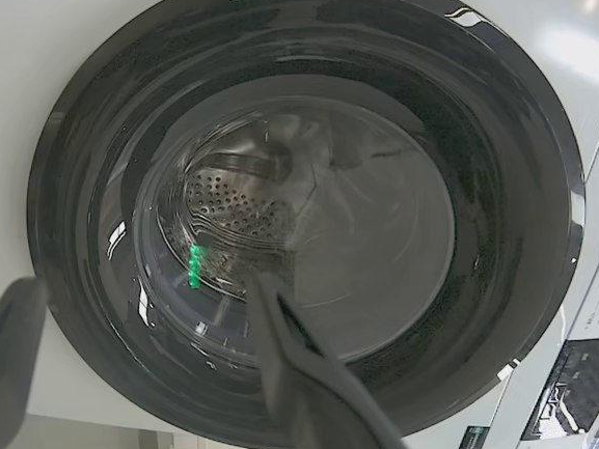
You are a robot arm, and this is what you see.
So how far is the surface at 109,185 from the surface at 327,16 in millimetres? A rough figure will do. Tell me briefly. Around 223 millimetres.
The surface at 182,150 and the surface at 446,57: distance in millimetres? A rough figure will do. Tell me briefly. Looks like 221 millimetres.
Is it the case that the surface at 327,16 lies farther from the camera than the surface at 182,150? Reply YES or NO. NO
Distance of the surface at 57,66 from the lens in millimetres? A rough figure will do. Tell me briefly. 384 millimetres.
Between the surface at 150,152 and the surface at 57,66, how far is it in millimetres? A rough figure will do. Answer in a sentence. It comes to 107 millimetres.
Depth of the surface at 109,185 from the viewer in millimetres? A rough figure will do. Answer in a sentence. It's 428 millimetres away.
